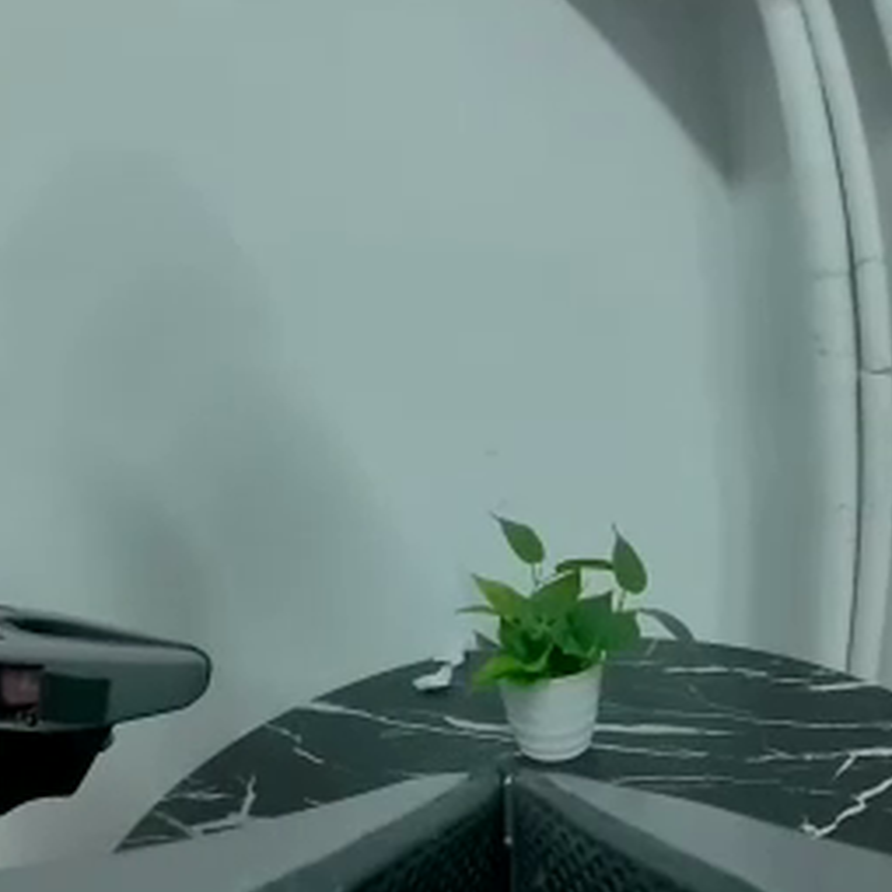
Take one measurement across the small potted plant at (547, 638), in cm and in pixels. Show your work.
Physical size ≈ 18.7 cm
Endpoints: (514, 737), (574, 558)
Size in the image = √((574 − 514)² + (737 − 558)²) = 189 px
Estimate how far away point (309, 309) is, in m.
0.616
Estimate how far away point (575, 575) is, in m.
0.533
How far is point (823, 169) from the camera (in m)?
0.635
